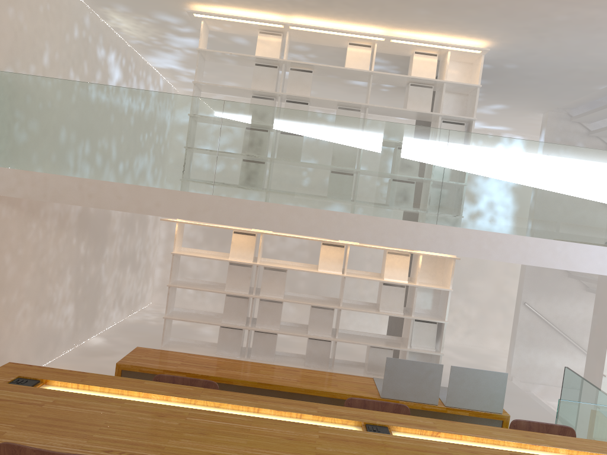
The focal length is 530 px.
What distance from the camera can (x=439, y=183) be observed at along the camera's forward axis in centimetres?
421

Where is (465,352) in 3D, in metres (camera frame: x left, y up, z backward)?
(-2.75, -2.13, -8.93)

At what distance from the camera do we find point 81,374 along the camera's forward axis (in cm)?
225

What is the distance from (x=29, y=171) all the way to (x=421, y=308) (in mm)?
3961

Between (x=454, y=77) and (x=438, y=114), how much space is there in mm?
628

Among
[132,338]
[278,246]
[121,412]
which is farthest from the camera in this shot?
[278,246]

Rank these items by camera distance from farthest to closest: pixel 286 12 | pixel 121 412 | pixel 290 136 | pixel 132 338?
pixel 132 338 → pixel 286 12 → pixel 290 136 → pixel 121 412

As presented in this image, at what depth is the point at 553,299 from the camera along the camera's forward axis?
753cm

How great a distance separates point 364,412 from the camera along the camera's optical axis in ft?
7.35

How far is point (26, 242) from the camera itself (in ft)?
16.4

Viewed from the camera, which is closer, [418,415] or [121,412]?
[121,412]

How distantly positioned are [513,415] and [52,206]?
559 cm

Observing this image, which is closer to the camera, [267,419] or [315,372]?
[267,419]

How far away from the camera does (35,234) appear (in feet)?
16.8

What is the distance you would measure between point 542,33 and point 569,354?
191 inches

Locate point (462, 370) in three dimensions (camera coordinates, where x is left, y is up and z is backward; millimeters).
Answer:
(-1269, -1142, -4193)

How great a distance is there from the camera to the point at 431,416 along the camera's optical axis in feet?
13.8

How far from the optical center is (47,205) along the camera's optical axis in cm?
530

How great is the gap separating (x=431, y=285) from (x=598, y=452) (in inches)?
131

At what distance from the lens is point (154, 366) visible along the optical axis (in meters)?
4.26

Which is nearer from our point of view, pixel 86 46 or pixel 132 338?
pixel 86 46

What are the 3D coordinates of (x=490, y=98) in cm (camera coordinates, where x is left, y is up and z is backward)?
(-256, 177, -720)

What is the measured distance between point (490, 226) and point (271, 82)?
2608mm
